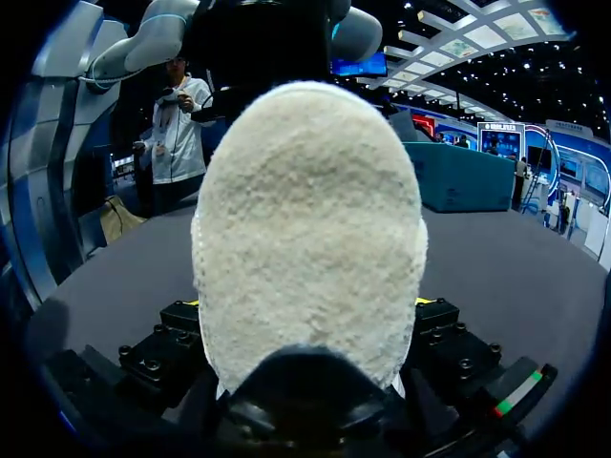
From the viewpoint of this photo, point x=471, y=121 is 4503 millimetres away.
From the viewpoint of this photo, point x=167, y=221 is 324 millimetres away.
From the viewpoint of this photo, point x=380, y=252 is 50 millimetres away.
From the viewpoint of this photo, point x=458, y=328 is 56 millimetres away.
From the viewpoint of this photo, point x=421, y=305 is 75 millimetres away.
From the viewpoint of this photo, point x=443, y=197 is 342 millimetres away.
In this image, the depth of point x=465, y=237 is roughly 242 millimetres.
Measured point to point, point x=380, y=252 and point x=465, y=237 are 292 millimetres apart.
